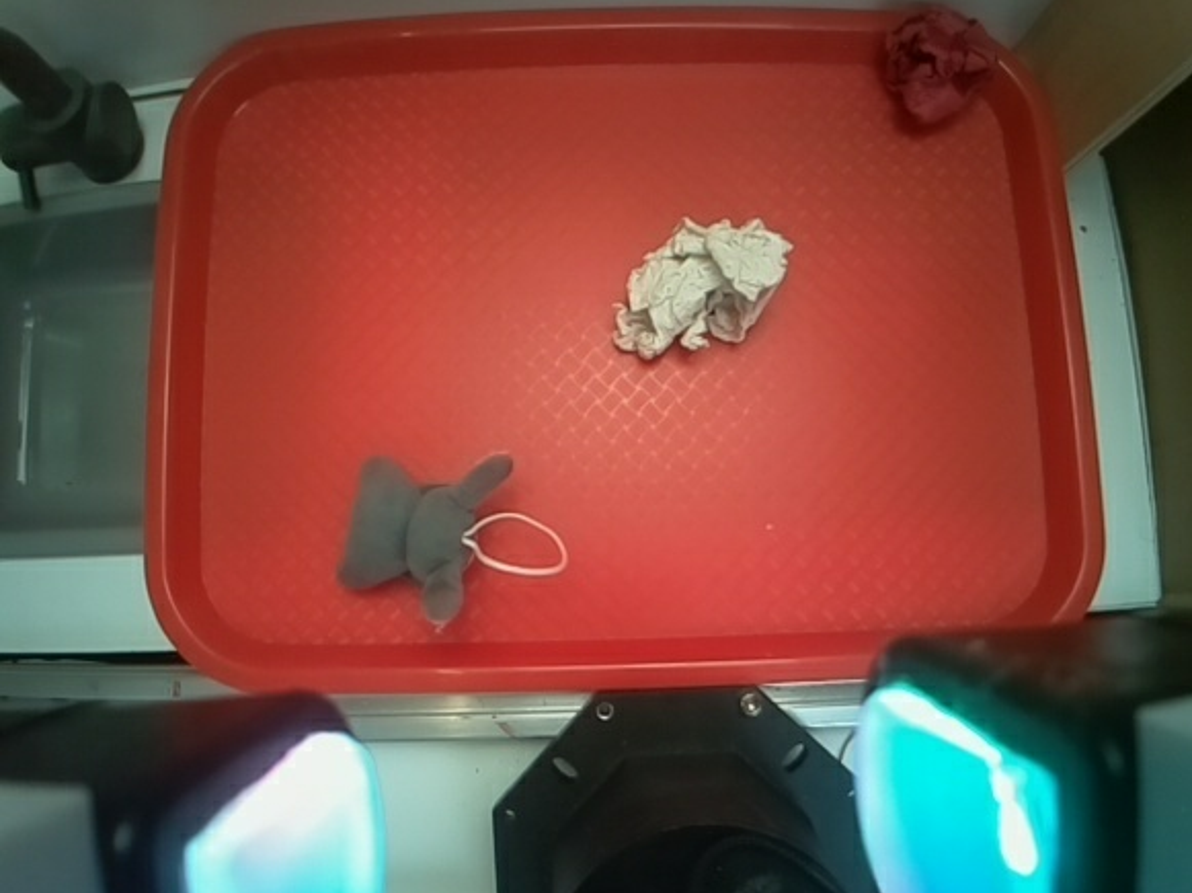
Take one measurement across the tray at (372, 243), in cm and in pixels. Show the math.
Real size ≈ 41.2 cm
Edge pixels: (150, 361), (1081, 341)
Size in the image = sqrt((1081 - 150)^2 + (361 - 341)^2) = 931 px
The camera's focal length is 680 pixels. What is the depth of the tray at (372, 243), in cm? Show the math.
Distance from the camera = focal length * real size / size in the image = 680 * 41.2 / 931 = 30.1 cm
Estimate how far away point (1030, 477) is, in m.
0.301
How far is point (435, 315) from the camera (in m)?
0.301
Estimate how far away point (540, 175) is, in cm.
30.8
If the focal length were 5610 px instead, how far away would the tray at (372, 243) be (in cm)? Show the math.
Distance from the camera = focal length * real size / size in the image = 5610 * 41.2 / 931 = 248.3 cm
